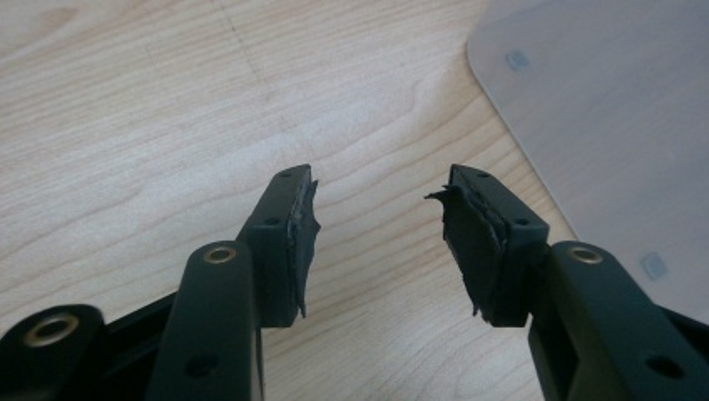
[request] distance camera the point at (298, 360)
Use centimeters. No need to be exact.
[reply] 14
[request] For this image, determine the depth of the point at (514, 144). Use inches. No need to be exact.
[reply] 7
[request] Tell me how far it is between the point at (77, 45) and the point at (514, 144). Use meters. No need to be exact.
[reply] 0.21
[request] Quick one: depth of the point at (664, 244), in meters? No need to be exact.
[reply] 0.18
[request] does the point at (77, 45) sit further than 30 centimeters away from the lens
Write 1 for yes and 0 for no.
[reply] 0
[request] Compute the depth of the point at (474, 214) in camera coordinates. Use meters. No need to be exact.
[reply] 0.09
